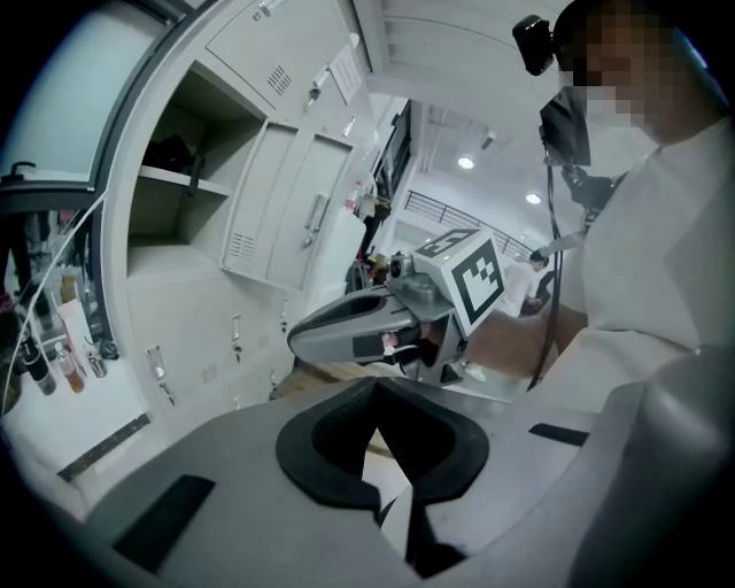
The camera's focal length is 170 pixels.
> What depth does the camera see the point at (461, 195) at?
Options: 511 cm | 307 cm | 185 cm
511 cm
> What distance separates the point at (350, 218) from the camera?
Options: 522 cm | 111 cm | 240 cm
111 cm
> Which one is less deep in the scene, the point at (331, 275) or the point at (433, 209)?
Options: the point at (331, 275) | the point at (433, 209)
the point at (331, 275)
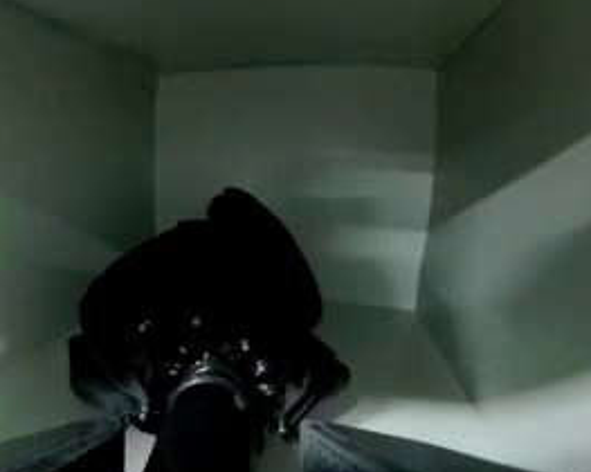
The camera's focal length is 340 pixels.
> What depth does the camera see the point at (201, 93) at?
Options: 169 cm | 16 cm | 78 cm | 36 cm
36 cm
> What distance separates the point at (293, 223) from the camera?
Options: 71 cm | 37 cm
37 cm
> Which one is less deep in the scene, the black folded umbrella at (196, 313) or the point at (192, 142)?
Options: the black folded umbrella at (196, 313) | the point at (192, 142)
the black folded umbrella at (196, 313)
